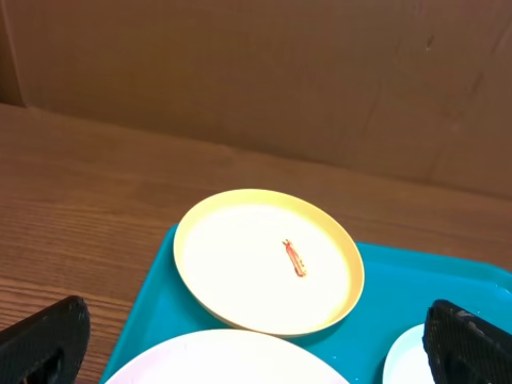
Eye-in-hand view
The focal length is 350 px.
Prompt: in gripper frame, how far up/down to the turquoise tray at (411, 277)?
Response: It's 17.8cm down in the gripper's frame.

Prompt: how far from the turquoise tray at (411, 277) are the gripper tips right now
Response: My estimate: 33.6cm.

